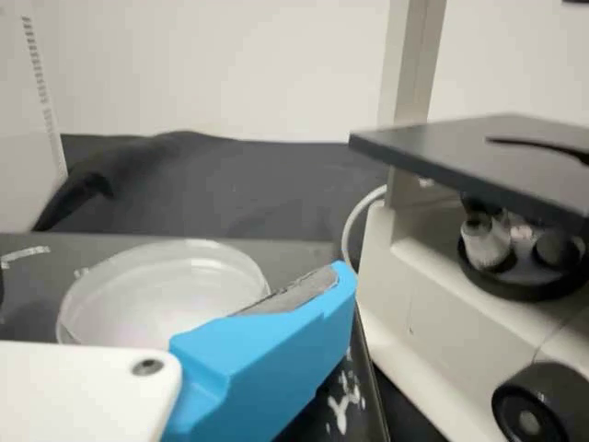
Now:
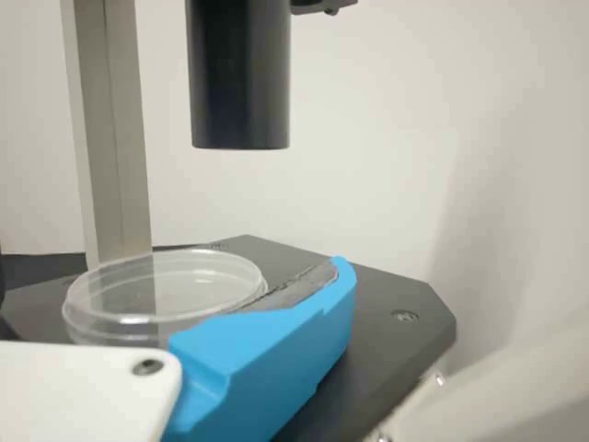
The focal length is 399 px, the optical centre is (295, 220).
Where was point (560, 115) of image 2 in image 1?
out of view
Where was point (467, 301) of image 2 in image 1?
out of view
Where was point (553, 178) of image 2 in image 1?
out of view
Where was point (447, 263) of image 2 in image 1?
out of view
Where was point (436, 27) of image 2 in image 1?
out of view
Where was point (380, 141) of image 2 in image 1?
out of view
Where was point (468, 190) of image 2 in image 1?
out of view
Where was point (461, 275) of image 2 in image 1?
out of view
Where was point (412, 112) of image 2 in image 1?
out of view
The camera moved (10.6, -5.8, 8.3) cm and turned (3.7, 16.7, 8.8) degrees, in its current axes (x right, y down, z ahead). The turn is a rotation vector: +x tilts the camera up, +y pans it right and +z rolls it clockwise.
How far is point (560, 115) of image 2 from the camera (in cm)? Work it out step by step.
In image 1: out of view, so can't triangulate
Depth: about 36.5 cm
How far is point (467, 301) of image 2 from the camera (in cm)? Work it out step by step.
In image 1: out of view, so can't triangulate
Depth: about 44.7 cm
